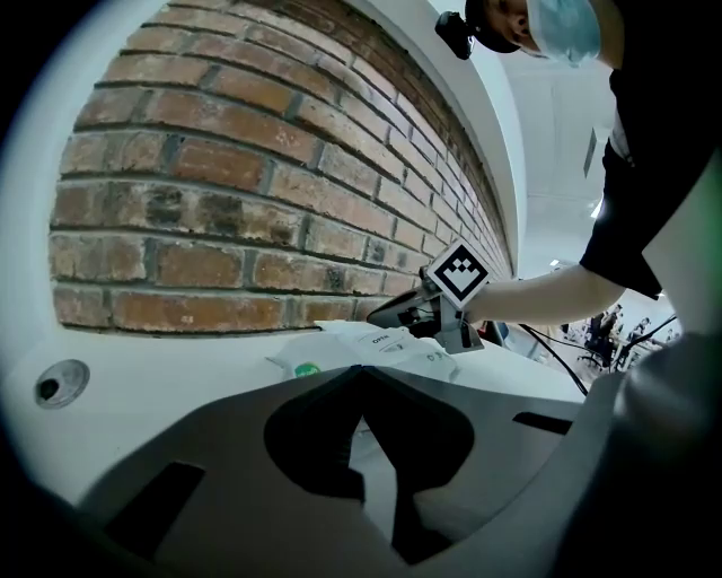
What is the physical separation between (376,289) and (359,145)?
271 mm

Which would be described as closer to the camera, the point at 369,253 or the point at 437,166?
the point at 369,253

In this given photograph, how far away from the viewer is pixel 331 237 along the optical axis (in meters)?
0.254

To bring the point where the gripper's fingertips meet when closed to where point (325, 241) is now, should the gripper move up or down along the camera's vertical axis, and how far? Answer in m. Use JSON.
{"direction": "up", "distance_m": 0.124}

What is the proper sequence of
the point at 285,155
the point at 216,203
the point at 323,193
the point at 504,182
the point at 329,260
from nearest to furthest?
the point at 216,203 < the point at 285,155 < the point at 323,193 < the point at 329,260 < the point at 504,182

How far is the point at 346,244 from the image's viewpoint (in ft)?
0.902

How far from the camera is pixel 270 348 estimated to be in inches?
7.94

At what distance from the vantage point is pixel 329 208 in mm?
239

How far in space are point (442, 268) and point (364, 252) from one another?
0.148 m

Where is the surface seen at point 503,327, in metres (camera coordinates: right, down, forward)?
(0.904, 0.260, 0.892)

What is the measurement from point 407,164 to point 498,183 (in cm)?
73.2

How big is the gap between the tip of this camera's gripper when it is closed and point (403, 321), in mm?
143

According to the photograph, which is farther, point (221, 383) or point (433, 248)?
point (433, 248)

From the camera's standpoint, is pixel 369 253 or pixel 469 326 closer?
pixel 469 326

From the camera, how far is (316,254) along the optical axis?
245mm

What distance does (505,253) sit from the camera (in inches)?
66.66

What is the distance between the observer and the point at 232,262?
0.572 ft

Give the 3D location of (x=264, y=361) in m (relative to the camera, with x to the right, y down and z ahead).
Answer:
(-0.115, 0.087, 0.174)

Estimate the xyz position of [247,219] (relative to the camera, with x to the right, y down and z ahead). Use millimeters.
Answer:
(-137, -81, 173)

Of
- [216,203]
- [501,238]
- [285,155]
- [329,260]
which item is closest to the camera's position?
[216,203]

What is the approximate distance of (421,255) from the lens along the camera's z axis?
43.1 centimetres

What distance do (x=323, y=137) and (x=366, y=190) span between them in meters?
0.110

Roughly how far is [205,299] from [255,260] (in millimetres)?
79

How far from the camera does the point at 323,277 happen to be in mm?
262

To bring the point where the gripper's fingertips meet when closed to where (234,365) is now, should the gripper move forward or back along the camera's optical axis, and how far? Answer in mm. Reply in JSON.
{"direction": "forward", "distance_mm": 41}

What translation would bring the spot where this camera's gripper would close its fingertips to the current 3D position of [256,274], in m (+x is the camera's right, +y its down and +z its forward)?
(-0.143, -0.070, 0.087)

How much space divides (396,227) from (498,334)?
0.767 metres
